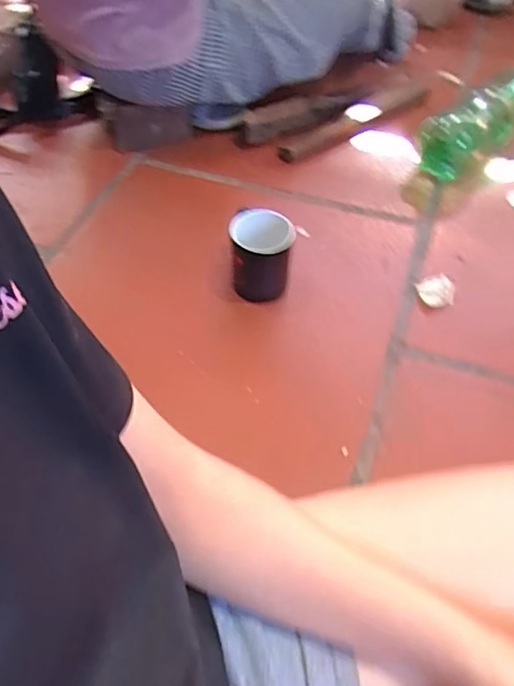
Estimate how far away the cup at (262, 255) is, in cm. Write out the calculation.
Endpoints: (262, 208), (262, 302)
Actual size ≈ 12.5 cm
Size in the image = 302 - 208 = 94 px
Focal length ≈ 530 px
Distance from the camera = focal length * actual size / size in the image = 530 * 12.5 / 94 = 70.5 cm
